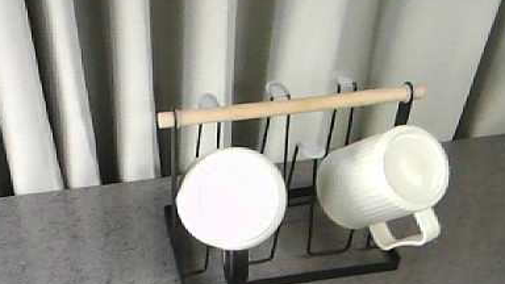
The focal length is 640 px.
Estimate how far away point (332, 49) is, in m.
0.708
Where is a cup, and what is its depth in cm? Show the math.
Location: (384, 178)
Opposite edges: (330, 216), (447, 170)
Apparent size = √((447 − 330)² + (216 − 170)²) = 126 px
True size ≈ 11.9 cm
Depth = focal length × true size / apparent size = 640 × 11.9 / 126 = 60.4 cm
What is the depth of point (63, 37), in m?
0.640
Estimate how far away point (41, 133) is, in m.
0.723
